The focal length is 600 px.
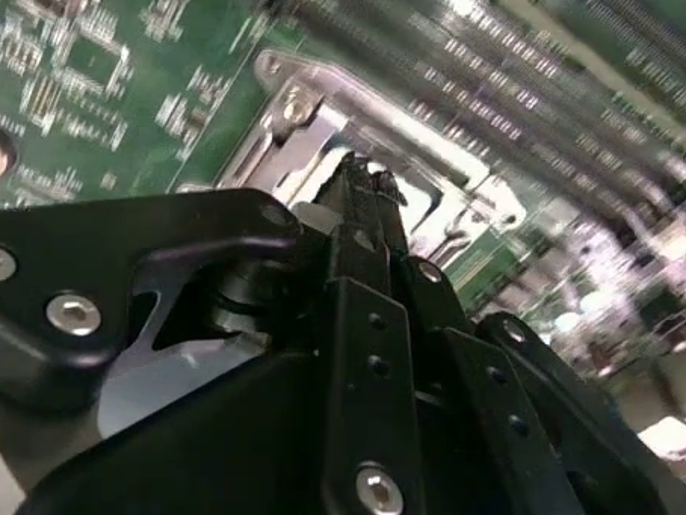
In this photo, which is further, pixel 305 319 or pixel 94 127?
pixel 94 127

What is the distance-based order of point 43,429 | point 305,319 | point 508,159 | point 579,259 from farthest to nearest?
point 579,259
point 508,159
point 305,319
point 43,429

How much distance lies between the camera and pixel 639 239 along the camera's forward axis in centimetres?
19.8

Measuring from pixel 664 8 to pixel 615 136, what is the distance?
38 millimetres

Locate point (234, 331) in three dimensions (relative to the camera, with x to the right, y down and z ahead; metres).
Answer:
(-0.019, 0.013, 0.108)

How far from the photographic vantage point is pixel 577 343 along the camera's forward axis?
242 millimetres

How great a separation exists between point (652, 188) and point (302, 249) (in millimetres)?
133

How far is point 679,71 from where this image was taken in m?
0.17

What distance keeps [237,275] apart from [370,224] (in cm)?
3.9

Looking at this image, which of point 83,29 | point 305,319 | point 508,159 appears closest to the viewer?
point 305,319

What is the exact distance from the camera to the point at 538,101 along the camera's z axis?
17.8 cm

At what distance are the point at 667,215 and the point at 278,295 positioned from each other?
141mm

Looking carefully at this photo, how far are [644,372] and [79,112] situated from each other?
0.23m

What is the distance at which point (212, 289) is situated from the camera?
0.11 meters

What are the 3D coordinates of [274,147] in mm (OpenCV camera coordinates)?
(-21, -34, 185)

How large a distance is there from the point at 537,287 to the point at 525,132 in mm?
64

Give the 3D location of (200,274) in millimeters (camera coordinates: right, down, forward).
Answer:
(-25, 3, 105)

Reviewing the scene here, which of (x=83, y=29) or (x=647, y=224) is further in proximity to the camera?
(x=647, y=224)

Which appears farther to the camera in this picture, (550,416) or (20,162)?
(20,162)

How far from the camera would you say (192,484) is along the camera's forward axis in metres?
0.06

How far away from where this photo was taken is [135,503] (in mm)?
57

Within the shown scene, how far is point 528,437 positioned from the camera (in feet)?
0.27

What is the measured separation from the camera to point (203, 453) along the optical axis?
66 mm
